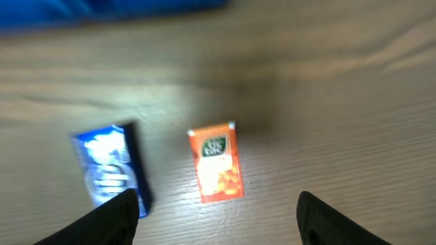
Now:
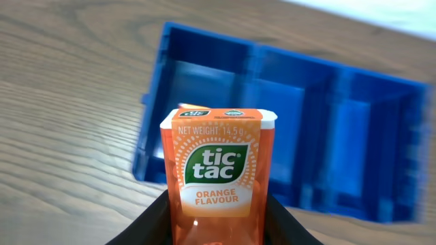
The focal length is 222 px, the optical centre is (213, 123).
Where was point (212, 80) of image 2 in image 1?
out of view
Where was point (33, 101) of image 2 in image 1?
out of view
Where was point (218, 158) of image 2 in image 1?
moved
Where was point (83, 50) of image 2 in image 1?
out of view
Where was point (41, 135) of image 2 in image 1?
out of view
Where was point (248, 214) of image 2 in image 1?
moved
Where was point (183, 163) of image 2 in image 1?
moved
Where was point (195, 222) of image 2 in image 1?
moved
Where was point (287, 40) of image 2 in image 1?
out of view
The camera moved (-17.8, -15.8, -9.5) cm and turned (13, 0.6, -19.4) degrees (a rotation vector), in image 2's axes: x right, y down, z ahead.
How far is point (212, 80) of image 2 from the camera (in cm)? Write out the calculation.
Same point in image 1: out of view, so can't triangulate
Estimated depth ≈ 30.1 cm
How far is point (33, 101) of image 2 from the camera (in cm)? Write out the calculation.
Same point in image 1: out of view, so can't triangulate
Estimated depth ≈ 27.4 cm
